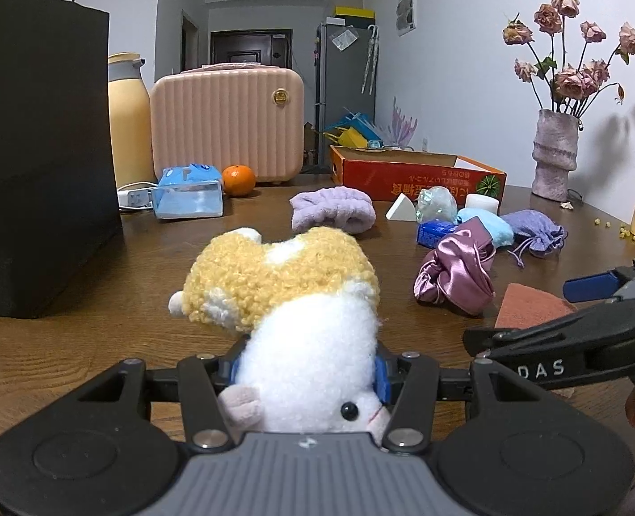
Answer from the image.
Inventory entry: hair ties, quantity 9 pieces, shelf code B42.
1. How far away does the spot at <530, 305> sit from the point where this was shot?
215 mm.
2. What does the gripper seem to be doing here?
It seems to be gripping or picking up a stuffed toy at the table.
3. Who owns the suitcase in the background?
The photo can't show who owns the suitcase, so I can't tell.
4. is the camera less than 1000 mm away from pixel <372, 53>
No.
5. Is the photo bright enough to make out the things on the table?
Yes, the room is evenly lit and the things on the table are easy to see.
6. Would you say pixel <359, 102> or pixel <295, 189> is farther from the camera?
Pixel <359, 102>.
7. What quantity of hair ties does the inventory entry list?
The entry lists 9 pieces.
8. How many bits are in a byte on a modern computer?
Eight bits
